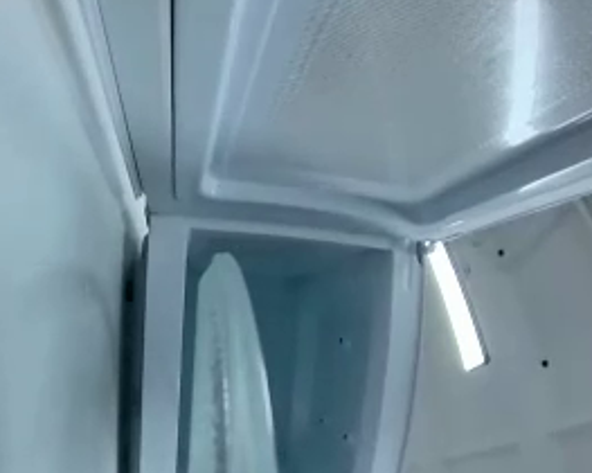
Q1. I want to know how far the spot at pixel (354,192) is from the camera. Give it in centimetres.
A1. 23.4 centimetres

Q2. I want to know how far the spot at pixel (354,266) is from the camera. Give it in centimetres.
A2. 35.6 centimetres

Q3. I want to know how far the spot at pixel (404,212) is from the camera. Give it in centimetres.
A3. 25.2 centimetres

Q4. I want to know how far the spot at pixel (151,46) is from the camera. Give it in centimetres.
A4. 9.6 centimetres

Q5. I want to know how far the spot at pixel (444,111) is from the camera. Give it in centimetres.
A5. 15.3 centimetres

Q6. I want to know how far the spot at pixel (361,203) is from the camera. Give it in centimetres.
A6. 24.2 centimetres

